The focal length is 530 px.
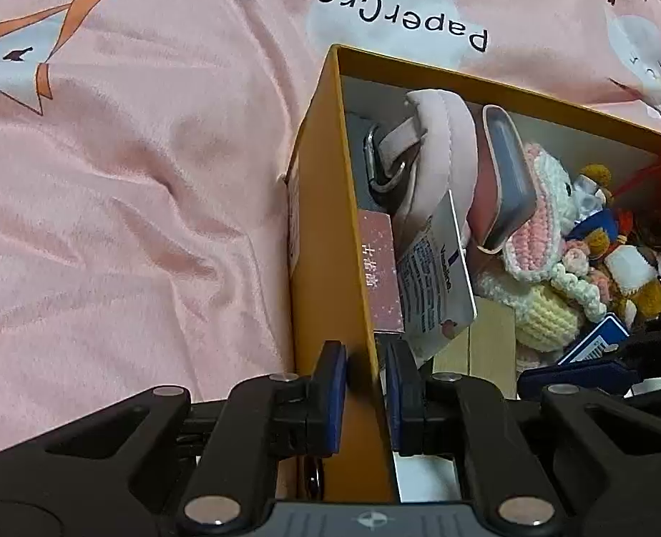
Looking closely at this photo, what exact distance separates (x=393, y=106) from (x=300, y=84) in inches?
2.58

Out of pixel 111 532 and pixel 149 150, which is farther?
pixel 149 150

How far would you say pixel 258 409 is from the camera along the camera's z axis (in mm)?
87

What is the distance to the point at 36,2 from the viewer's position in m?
0.252

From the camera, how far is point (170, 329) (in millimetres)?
193

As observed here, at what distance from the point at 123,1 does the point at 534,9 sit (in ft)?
0.951

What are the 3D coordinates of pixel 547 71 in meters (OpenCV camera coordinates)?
(0.157, -0.143, 0.354)

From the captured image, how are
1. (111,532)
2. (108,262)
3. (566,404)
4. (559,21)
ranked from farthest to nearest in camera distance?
1. (559,21)
2. (108,262)
3. (566,404)
4. (111,532)

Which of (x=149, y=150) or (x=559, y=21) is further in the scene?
(x=559, y=21)

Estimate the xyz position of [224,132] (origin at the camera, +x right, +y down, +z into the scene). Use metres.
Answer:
(-0.051, -0.063, 0.249)

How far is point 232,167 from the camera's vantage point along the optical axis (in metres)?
0.249

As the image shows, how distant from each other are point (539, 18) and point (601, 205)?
16.6cm

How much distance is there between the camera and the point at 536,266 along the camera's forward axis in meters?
0.238

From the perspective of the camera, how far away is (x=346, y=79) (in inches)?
9.50

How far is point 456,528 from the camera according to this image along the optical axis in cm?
5.7

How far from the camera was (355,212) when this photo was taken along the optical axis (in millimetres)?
176

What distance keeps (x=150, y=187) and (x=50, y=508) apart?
7.19 inches

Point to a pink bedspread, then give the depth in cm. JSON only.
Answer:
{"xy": [82, 179], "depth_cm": 20.8}
